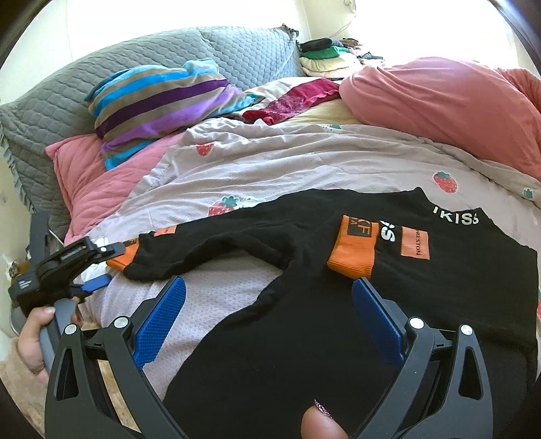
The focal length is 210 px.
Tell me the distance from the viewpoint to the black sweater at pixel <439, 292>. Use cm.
15.4 cm
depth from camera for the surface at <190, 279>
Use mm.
236 mm
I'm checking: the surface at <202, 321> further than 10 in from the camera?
no
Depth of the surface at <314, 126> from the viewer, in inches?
19.9 in
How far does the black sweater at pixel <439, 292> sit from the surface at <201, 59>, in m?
1.118 m
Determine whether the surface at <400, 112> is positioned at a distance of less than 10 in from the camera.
no
